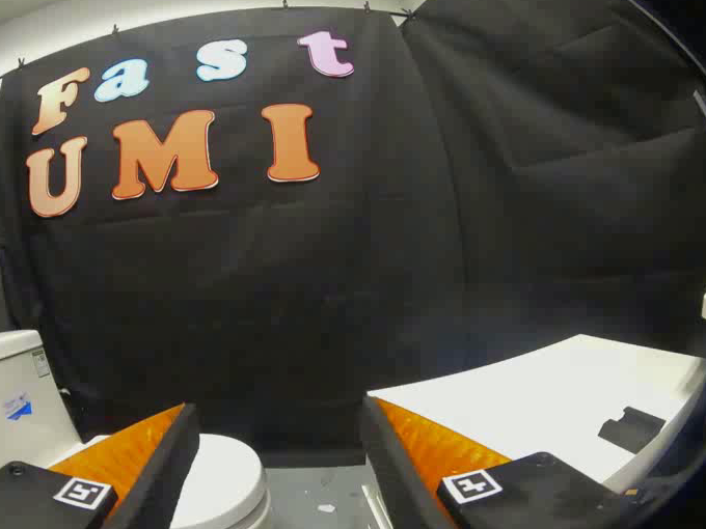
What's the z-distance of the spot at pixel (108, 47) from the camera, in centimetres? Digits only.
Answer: 97.3
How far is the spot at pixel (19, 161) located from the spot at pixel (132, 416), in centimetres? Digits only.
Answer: 142.3
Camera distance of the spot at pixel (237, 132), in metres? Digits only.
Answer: 1.090
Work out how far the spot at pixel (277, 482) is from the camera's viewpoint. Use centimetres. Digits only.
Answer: 86.8
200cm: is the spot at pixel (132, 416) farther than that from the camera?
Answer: no
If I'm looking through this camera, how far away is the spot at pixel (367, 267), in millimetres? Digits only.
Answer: 1165
